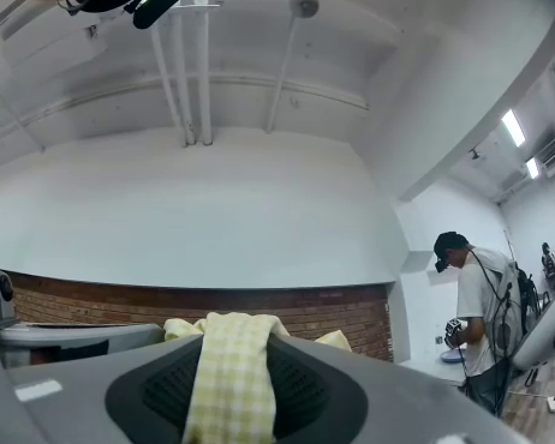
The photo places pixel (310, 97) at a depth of 176 centimetres.
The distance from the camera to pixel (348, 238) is 158 centimetres.
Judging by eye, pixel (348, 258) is 148 centimetres from the camera.
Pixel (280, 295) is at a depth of 130 centimetres.
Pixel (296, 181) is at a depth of 172 centimetres.
